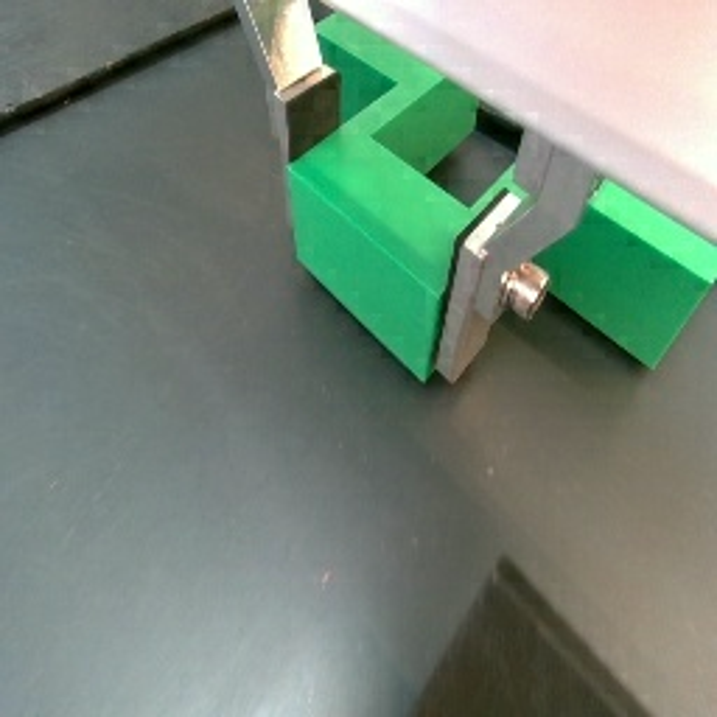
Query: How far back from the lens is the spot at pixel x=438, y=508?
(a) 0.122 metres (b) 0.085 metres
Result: (a) 0.122 metres
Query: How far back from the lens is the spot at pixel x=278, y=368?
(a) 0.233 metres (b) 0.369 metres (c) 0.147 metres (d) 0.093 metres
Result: (c) 0.147 metres
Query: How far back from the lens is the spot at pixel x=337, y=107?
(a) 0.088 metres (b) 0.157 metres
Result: (b) 0.157 metres
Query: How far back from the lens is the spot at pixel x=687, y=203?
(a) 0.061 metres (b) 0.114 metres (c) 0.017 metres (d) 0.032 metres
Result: (a) 0.061 metres
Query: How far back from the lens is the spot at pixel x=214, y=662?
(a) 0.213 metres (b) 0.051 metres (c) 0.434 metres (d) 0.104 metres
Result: (d) 0.104 metres
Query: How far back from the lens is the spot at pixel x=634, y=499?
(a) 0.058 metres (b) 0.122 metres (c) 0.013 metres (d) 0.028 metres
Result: (b) 0.122 metres
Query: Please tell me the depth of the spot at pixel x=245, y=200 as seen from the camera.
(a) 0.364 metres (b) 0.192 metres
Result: (b) 0.192 metres
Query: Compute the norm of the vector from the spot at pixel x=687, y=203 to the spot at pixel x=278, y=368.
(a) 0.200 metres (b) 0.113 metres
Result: (b) 0.113 metres
